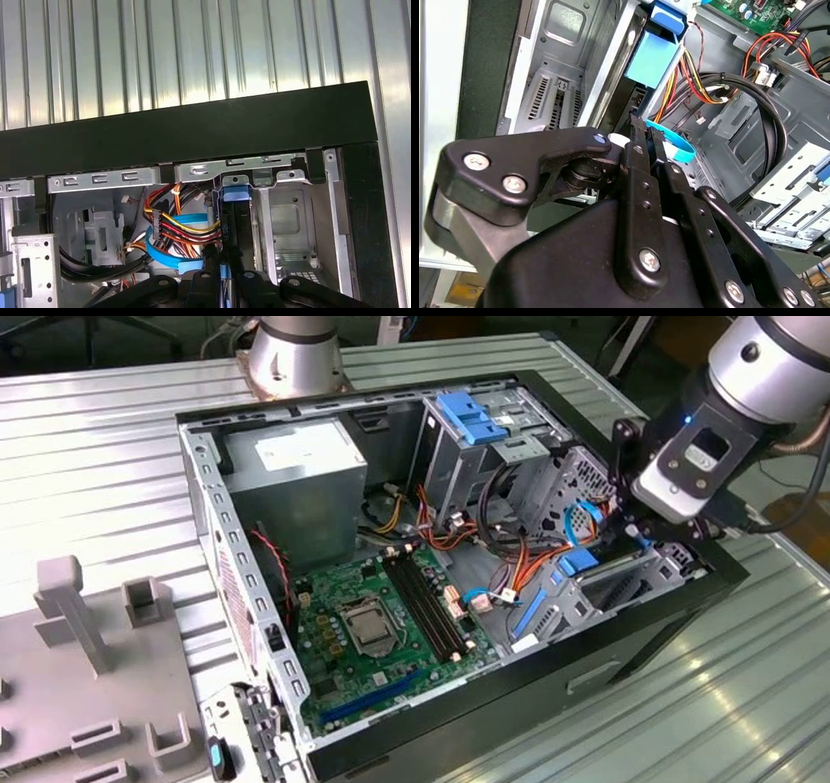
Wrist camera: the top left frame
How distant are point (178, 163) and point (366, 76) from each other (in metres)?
0.277

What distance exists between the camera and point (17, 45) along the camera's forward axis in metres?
0.380

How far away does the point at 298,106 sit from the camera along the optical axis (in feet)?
0.493

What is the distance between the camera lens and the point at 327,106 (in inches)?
5.80

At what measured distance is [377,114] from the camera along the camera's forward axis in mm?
304

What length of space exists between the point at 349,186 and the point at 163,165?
112 millimetres

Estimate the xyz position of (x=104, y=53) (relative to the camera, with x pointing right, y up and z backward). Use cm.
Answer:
(-14.5, 14.9, -36.3)

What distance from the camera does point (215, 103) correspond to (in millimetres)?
158

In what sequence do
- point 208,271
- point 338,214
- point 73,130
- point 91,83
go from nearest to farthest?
point 208,271, point 338,214, point 73,130, point 91,83

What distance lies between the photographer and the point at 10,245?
191 mm

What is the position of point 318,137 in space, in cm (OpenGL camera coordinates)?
(6.6, 1.1, -14.8)

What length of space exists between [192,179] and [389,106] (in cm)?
27.8

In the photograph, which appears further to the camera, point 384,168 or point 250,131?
point 384,168

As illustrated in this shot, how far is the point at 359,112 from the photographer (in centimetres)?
14.4

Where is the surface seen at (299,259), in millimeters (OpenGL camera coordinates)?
(115, -125, -309)

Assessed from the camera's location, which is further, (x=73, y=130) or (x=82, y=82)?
(x=82, y=82)

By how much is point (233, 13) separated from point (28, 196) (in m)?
0.318

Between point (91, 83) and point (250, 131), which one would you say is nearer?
point (250, 131)

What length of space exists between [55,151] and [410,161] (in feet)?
1.198

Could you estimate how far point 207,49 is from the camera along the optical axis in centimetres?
34.1

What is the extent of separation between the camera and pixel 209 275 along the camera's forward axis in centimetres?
11.4

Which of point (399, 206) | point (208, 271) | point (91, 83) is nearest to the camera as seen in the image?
point (208, 271)

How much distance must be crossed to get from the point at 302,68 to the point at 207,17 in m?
0.144
